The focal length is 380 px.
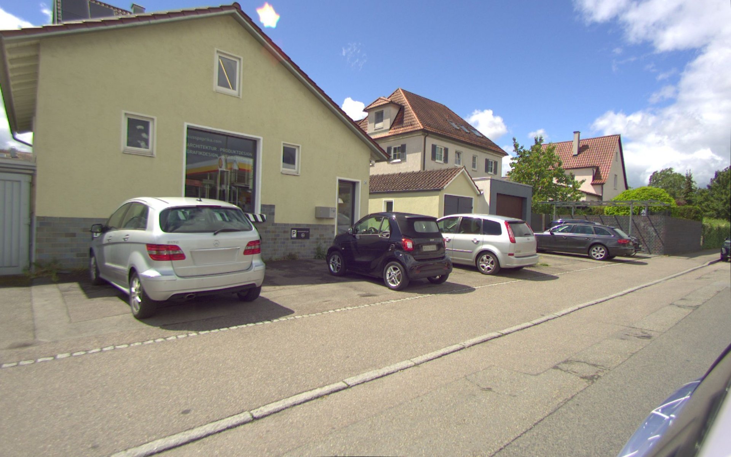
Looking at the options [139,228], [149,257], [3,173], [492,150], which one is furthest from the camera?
[492,150]

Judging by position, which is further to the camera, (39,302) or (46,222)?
(46,222)

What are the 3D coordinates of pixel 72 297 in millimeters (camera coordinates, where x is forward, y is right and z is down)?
(5945, -4530, 1111)

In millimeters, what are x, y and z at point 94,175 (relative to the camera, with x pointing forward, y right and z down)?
(8132, -5715, -998)

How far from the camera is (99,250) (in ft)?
21.7

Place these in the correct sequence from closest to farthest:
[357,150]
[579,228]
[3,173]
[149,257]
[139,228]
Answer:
[149,257]
[139,228]
[3,173]
[357,150]
[579,228]

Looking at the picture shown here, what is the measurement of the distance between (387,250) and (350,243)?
1.07m

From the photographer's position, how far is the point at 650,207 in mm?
24102

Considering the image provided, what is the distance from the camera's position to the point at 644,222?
20114 mm

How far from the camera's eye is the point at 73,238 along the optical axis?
7889 millimetres

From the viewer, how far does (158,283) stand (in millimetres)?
4727

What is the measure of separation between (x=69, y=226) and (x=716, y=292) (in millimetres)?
14562

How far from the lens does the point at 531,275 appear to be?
1005 centimetres

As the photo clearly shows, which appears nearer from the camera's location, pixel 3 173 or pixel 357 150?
pixel 3 173

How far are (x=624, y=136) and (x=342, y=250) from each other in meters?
42.1

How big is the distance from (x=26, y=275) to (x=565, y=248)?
17772mm

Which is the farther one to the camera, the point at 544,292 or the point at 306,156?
the point at 306,156

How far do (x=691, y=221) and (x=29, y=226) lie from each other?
3071 centimetres

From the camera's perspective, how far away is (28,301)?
5.68m

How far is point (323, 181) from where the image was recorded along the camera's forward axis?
39.8 ft

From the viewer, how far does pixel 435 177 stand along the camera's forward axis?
1728 cm

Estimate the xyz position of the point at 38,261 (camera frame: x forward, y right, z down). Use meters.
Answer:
(7.50, -6.39, 0.72)

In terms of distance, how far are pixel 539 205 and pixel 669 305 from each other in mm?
19363
